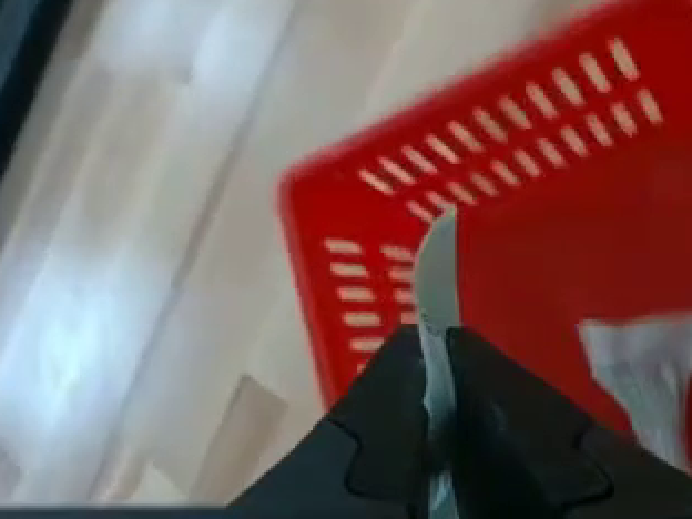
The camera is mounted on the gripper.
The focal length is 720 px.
what depth is the point at (435, 349) at
No need to be exact.
=> 97 mm.
am i right that the point at (626, 72) is further from camera than the point at (176, 80)
=> No.
How much distance separates the camera from the point at (677, 278)? No need to be exact.
=> 186 mm.
The point at (347, 269) — depth? No need to be exact.
=> 197 mm.
need distance the point at (677, 278) to the point at (176, 80)
No need to be exact.
=> 213 mm.
How far from the camera would you say the point at (63, 411) is? No need to be exact.
=> 316 mm.
The point at (435, 349) from the point at (347, 269), distance? No need to be exact.
=> 101 mm.
